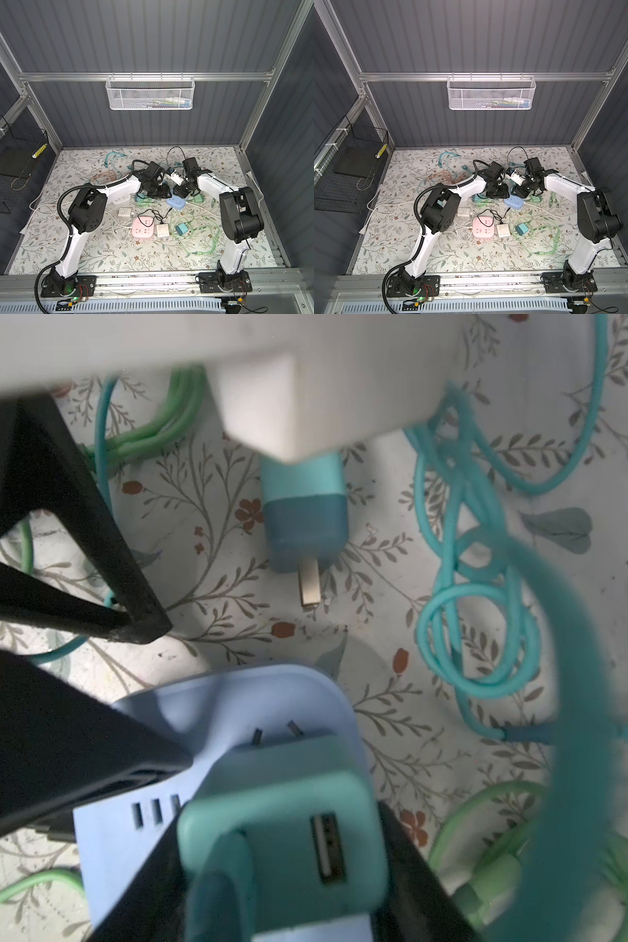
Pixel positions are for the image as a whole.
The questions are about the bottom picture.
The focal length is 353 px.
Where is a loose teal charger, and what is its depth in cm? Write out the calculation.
Pixel: (306, 514)
Opposite edges: (265, 533), (348, 527)
Size in the image = sqrt((348 - 265)^2 + (533 - 527)^2) = 83 px
Physical size: about 2.6 cm
Distance = focal length * physical size / size in the image = 353 * 2.6 / 83 = 11.1 cm
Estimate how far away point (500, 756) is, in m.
0.146
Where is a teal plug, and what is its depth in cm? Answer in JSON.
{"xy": [281, 837], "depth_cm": 6.8}
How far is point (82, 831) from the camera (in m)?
0.113
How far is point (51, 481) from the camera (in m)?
0.084
